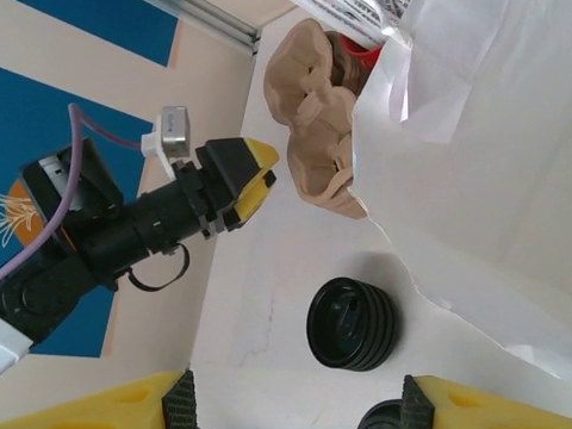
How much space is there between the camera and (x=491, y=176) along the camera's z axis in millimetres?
235

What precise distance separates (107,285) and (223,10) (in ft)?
2.119

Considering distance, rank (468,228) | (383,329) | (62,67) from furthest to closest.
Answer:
1. (62,67)
2. (383,329)
3. (468,228)

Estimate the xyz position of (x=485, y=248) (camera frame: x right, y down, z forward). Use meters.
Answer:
(0.107, 0.018, 0.249)

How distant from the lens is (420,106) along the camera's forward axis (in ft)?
0.662

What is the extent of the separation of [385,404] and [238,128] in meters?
0.714

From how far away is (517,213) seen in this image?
25.9 centimetres

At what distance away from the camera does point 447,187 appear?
8.65 inches

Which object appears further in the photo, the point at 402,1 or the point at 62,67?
the point at 62,67

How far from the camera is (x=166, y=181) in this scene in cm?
85.4

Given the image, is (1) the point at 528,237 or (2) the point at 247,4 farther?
(2) the point at 247,4

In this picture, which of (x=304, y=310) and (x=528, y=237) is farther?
(x=304, y=310)

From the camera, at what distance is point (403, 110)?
20.0 cm

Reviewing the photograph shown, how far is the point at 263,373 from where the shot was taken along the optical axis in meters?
0.626

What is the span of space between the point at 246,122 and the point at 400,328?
50.3cm

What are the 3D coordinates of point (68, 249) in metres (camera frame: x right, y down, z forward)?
(-0.183, 0.030, 0.395)

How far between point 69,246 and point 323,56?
1.031 ft

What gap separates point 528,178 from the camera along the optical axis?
0.252 metres

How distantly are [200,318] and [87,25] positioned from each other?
1.711 ft

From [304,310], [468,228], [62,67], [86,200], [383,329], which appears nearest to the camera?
[468,228]

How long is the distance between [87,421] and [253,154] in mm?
384

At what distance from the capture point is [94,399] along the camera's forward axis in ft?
0.250

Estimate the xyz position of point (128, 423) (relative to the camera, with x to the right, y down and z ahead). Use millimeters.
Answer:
(-23, 31, 69)
